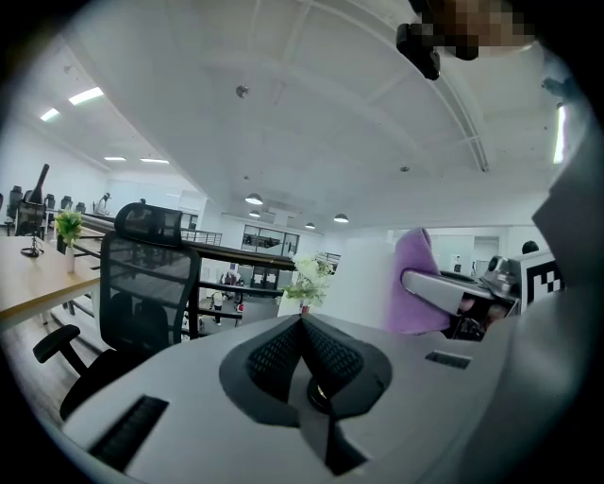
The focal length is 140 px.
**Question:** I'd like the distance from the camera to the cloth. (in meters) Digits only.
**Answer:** 0.14

